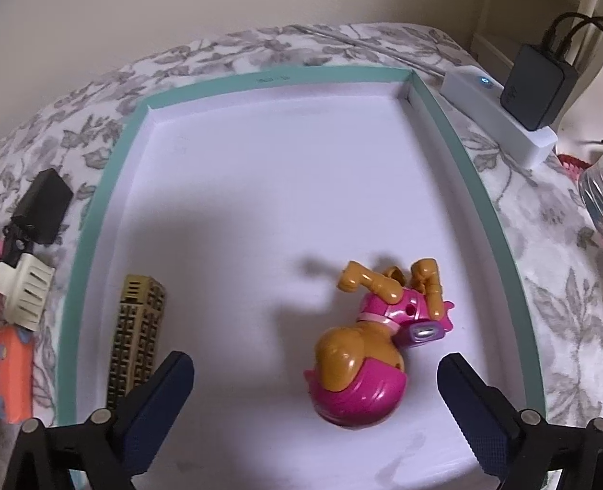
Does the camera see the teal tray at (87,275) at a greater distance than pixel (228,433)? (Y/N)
Y.
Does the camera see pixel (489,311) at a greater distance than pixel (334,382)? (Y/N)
Y.
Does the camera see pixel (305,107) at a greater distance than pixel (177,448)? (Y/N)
Y.
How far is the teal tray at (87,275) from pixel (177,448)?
Roughly 4.2 inches.
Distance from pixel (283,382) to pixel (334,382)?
Roughly 1.7 inches.
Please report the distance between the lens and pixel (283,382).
Roughly 4.8 inches.
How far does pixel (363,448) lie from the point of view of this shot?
Roughly 4.2 inches.
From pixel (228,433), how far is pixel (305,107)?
Roughly 8.8 inches.
